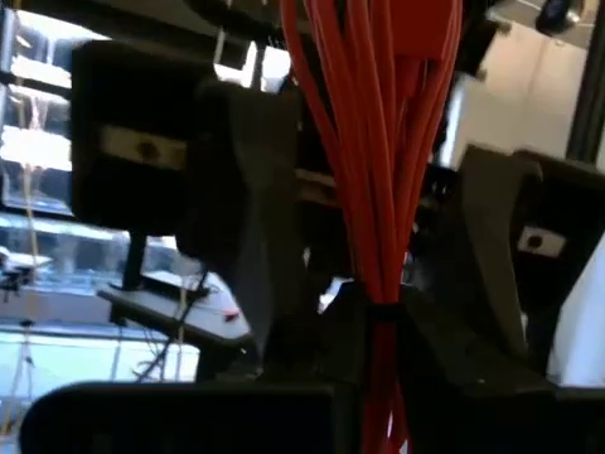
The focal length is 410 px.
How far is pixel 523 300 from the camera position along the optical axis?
0.533 feet

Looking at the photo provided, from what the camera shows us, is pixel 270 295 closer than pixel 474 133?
Yes

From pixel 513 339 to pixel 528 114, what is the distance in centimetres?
305.4

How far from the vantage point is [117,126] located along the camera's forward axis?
0.444ft

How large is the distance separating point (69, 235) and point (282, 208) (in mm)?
3431

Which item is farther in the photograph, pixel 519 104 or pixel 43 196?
pixel 43 196

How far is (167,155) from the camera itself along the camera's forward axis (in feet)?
0.46

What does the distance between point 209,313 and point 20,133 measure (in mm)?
2738

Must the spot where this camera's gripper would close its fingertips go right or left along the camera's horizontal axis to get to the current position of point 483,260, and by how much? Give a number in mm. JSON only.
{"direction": "right", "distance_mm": 25}

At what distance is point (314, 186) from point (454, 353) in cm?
9.1

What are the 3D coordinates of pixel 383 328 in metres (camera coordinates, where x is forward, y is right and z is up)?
(0.090, 0.018, -0.023)

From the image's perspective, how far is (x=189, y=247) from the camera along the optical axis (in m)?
0.14

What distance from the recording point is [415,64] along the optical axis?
0.09 meters

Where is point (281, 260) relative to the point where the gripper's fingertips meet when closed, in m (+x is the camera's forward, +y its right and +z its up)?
(-0.024, -0.024, 0.013)

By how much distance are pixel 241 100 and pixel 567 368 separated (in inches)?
142.86

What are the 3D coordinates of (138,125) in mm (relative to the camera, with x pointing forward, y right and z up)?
(136, -52, 33)

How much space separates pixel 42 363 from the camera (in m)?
2.61

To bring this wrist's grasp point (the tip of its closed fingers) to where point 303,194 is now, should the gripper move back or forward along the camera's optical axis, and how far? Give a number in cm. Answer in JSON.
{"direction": "forward", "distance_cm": 3.9}

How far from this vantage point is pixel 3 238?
2.99 m

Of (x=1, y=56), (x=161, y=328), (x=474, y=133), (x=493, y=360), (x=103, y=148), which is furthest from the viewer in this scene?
(x=1, y=56)

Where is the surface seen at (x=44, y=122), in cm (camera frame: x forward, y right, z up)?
(303.1, -181.0, 73.3)

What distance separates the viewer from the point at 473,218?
11.2 centimetres

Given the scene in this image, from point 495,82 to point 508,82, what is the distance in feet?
0.30

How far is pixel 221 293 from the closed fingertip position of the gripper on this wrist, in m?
1.15

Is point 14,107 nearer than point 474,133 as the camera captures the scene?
No

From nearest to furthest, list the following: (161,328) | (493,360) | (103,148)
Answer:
(493,360), (103,148), (161,328)

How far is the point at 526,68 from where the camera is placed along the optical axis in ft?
8.56
